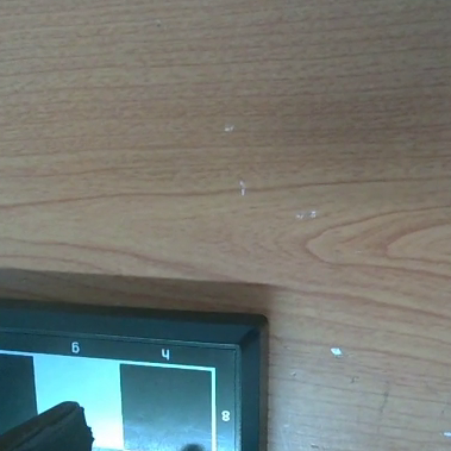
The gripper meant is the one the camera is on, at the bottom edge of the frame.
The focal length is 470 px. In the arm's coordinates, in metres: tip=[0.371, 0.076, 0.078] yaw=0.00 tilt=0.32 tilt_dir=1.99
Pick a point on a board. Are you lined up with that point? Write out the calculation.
Board: pixel (166, 384)
Spot straight below the gripper: (319, 340)
Offset right in the picture ~ -0.048 m
Offset up in the picture ~ -0.013 m
Picture right, in the arm's axes = (cos(yaw), sin(yaw)) = (cos(0.00), sin(0.00)) = (1.000, 0.000)
Picture up, in the arm's axes = (-sin(yaw), cos(yaw)) = (0.000, 1.000)
Move = offset right * picture right + offset up * picture up = -0.048 * (1.000, 0.000) + (-0.013) * (0.000, 1.000) = (-0.048, -0.013) m
Goal = tip + move = (0.371, 0.076) + (-0.048, -0.013) = (0.323, 0.063) m
Distance to move = sqrt((-0.048)**2 + (-0.013)**2) = 0.050 m
Lined up (within 0.02 m)? 0.050 >= 0.02, so no
